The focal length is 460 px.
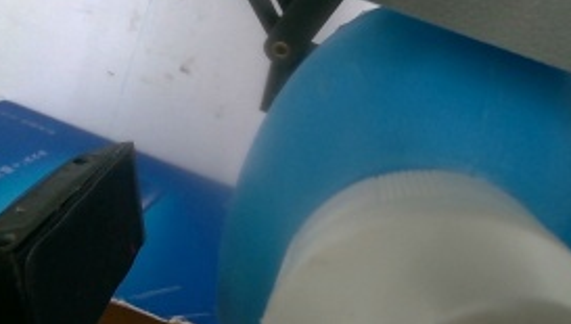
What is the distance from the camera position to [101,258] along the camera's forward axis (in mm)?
87

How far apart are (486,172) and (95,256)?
6.8cm

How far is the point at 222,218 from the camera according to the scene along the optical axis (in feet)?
1.048

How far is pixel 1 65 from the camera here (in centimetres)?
35.3

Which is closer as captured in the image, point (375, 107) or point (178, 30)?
point (375, 107)

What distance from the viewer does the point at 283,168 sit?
0.240ft

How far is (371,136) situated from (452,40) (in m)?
0.020

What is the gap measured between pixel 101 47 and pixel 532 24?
34.3 cm

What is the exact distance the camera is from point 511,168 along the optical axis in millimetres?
65

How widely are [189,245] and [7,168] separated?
0.118 metres

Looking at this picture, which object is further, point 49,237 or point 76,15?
point 76,15

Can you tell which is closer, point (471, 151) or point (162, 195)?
point (471, 151)

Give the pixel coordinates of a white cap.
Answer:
[436, 297]

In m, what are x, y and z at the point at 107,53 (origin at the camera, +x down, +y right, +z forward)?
(-0.083, -0.135, 0.343)

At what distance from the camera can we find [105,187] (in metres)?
0.088

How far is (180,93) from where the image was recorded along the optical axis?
349mm

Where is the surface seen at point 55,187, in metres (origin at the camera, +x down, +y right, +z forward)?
(0.004, -0.041, 0.082)

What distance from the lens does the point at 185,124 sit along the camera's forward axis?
0.358 m
